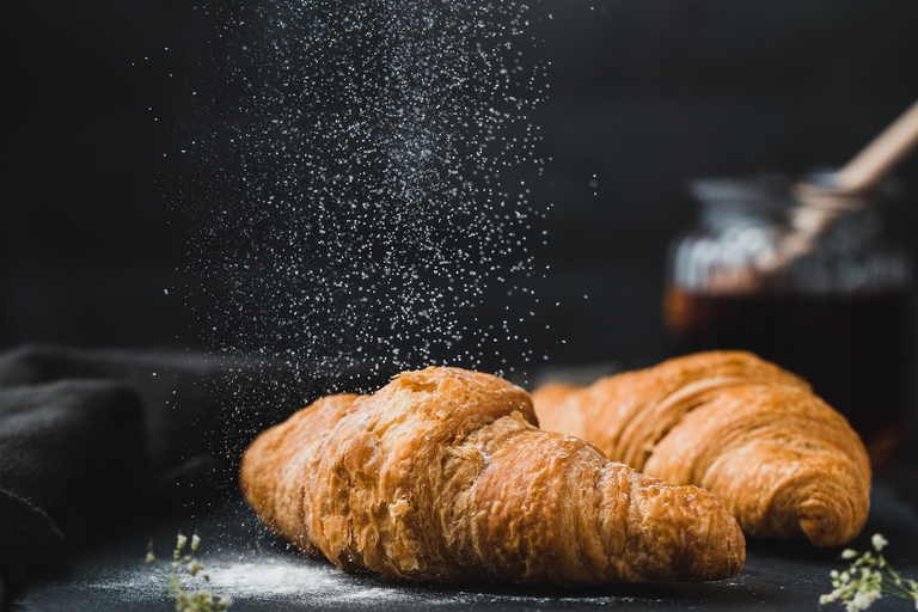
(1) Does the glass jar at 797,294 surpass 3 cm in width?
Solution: Yes
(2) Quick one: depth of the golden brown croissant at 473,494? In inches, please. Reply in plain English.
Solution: Looking through the camera, the golden brown croissant at 473,494 is about 16 in away.
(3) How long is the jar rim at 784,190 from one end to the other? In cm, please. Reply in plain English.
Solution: Taking its longest dimension, the jar rim at 784,190 measures about 8 cm.
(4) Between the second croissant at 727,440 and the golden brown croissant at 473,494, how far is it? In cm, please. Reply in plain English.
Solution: The straight-line distance between the golden brown croissant at 473,494 and the second croissant at 727,440 is 10 cm.
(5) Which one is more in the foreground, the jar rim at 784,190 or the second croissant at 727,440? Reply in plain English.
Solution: Comparing how far the jar rim at 784,190 and the second croissant at 727,440 are from the camera, the nearer is the second croissant.
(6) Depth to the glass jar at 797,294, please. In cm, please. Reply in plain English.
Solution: Relative to the camera, the glass jar at 797,294 sits at a depth of 59 cm.
